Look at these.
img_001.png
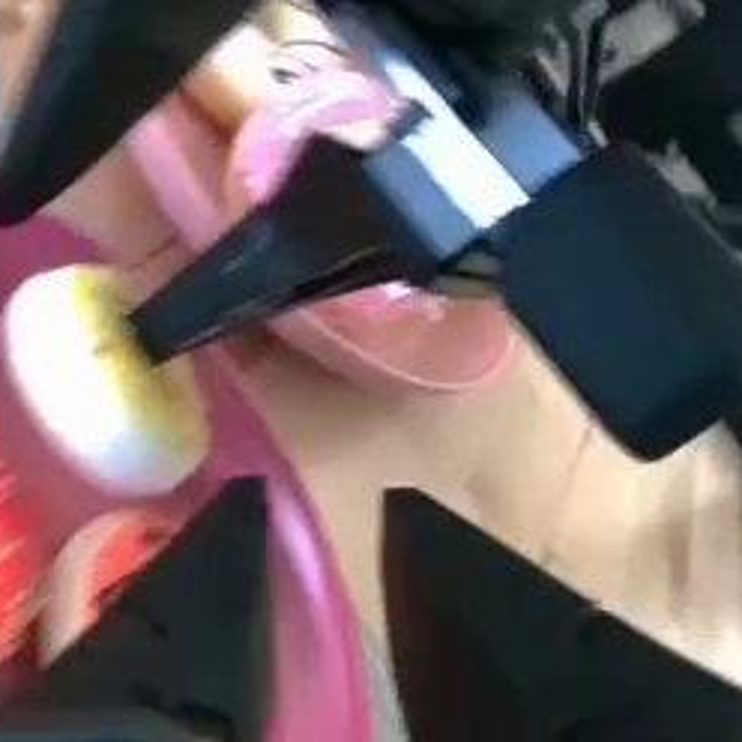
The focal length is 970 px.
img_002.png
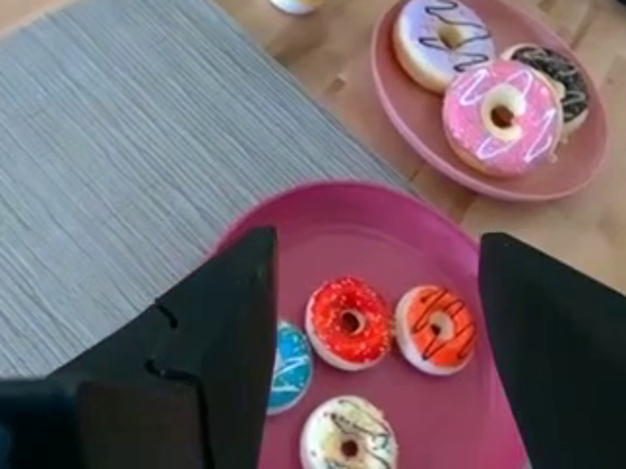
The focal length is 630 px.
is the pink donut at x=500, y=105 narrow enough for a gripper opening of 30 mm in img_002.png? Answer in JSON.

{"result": false}

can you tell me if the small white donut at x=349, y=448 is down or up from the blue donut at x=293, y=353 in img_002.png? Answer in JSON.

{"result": "down"}

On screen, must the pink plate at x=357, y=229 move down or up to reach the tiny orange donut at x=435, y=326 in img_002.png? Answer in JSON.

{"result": "down"}

